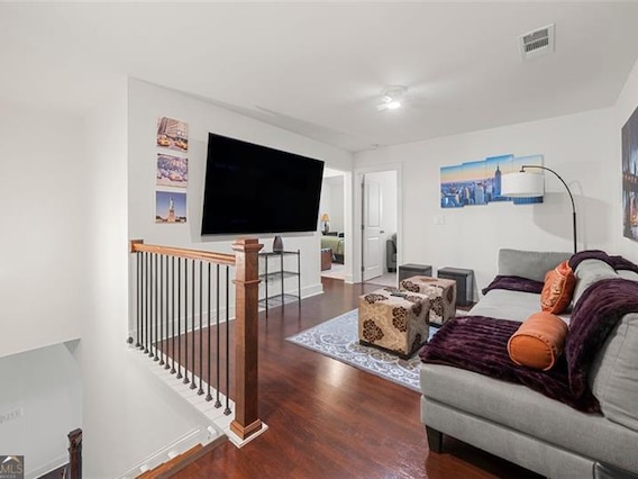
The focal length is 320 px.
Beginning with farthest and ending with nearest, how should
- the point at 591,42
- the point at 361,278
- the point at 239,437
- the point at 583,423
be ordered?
the point at 361,278, the point at 591,42, the point at 239,437, the point at 583,423

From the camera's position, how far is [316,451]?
5.58 feet

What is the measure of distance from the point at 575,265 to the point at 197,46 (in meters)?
3.62

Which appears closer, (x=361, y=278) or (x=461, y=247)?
(x=461, y=247)

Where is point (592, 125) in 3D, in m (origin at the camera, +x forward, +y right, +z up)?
(3.79, 3.20, 1.34)

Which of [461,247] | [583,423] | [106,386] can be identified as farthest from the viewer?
[461,247]

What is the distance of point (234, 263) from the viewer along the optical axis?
194cm

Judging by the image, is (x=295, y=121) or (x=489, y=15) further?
(x=295, y=121)

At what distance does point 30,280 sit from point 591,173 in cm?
675

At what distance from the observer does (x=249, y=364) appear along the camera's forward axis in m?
1.88

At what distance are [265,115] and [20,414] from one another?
5532mm

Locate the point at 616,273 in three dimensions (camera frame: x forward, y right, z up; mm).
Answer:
(2256, 2067, -238)

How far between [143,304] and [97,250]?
1160 millimetres

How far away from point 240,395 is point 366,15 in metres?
2.44

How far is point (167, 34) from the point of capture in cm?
220

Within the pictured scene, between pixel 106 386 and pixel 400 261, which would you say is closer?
pixel 106 386

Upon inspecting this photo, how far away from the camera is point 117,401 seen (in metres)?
3.17

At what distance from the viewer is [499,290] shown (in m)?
3.29

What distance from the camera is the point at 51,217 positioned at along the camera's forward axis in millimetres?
3820

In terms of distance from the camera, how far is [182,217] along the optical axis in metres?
3.32

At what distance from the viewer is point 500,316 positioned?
2.41 m

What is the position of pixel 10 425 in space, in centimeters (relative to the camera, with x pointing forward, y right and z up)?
(448, -442, -266)

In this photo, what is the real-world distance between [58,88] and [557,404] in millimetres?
4474
